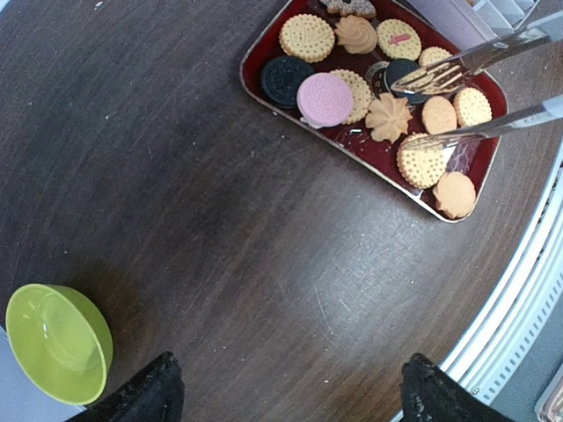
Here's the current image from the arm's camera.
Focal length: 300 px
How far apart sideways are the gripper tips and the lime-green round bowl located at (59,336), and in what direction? My estimate is 8.8 in to the left.
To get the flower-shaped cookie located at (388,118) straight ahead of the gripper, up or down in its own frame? You'd move up.
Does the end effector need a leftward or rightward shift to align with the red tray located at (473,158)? It's right for the red tray located at (473,158).
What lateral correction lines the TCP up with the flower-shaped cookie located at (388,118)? 3.1 in to the right, approximately.
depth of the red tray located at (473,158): The depth is 9.8 in.
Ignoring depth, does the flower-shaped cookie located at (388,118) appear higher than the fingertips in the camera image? Yes.
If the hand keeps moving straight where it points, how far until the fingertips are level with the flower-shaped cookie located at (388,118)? The flower-shaped cookie located at (388,118): 7.0 in.
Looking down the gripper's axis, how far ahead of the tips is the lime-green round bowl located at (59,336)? Estimated 3.2 in.
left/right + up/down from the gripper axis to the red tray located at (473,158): It's 7.1 in to the right and 1.5 in up.
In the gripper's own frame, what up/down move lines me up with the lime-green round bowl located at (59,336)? It's 4.1 in down.
